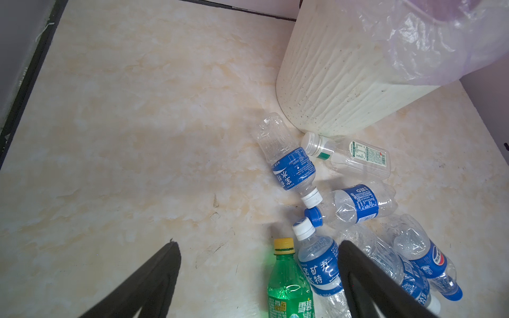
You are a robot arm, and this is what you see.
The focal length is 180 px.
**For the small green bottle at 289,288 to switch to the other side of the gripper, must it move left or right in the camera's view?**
left

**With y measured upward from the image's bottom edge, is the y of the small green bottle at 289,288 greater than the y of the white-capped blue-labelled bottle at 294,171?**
no

